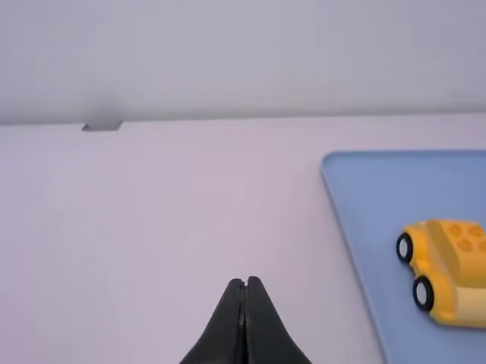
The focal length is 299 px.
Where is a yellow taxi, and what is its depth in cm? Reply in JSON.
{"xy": [455, 265], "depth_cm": 22.8}
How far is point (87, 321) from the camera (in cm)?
25.1
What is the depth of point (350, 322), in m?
0.247
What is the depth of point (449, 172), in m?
0.402
